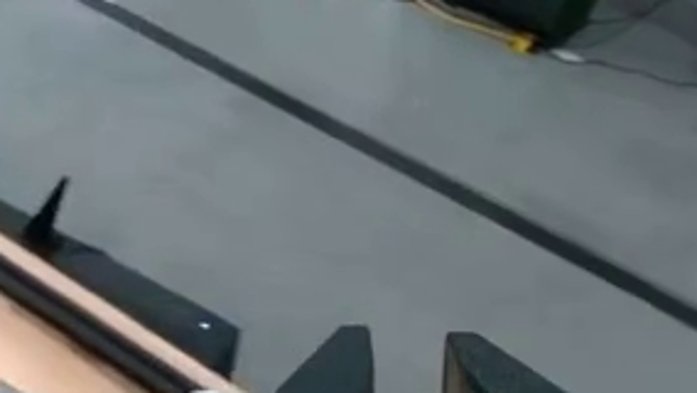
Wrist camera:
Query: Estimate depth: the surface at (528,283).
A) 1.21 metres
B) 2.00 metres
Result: B)
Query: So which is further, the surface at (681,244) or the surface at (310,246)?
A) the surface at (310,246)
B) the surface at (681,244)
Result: B)
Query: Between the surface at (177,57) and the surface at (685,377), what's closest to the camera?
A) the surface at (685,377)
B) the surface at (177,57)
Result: A)
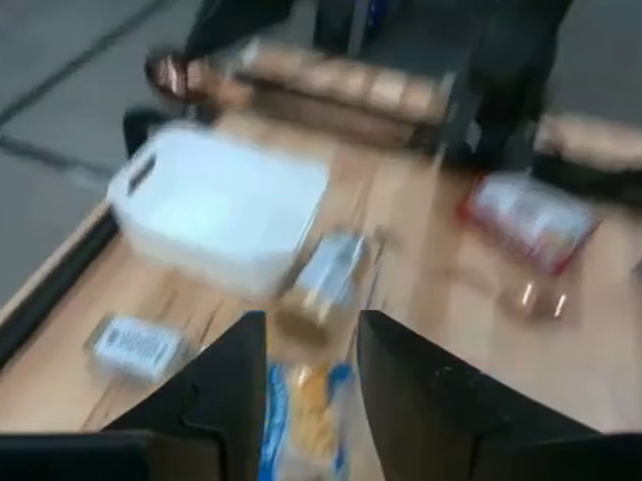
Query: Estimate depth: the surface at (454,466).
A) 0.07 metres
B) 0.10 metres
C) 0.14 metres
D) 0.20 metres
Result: A)
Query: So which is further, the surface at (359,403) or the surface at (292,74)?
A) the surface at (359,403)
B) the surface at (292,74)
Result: B)
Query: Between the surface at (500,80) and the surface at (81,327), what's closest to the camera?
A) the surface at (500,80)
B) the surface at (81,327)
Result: B)
